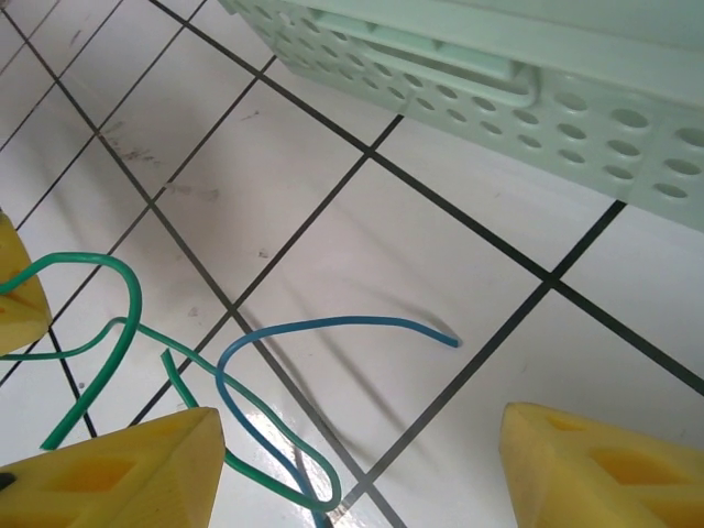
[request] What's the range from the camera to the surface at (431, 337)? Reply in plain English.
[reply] The camera is separated from the surface at (431, 337) by 0.165 meters.
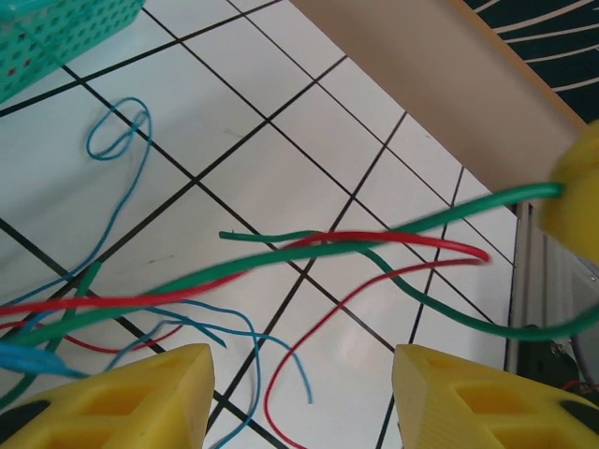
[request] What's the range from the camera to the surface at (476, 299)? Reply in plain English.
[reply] The camera is separated from the surface at (476, 299) by 0.352 meters.
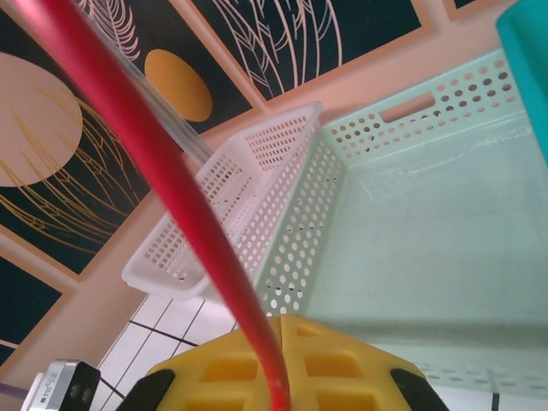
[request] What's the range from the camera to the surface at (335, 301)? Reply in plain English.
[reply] The camera is separated from the surface at (335, 301) by 0.367 meters.
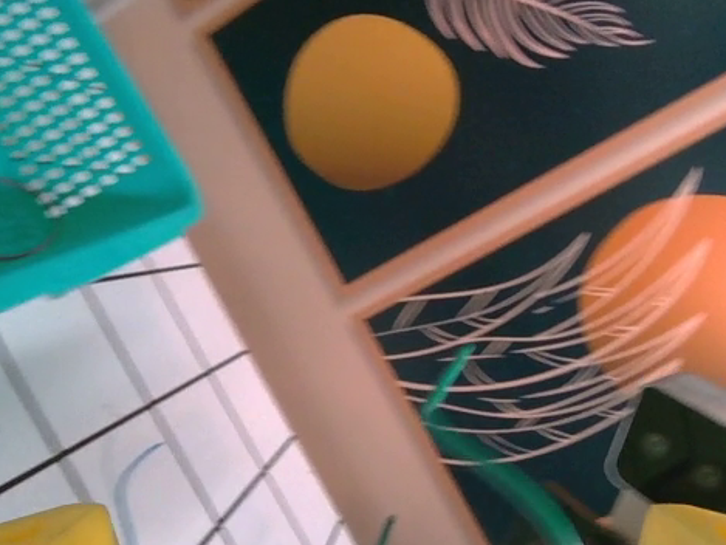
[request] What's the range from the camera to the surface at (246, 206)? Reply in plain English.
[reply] The camera is separated from the surface at (246, 206) by 0.675 meters.
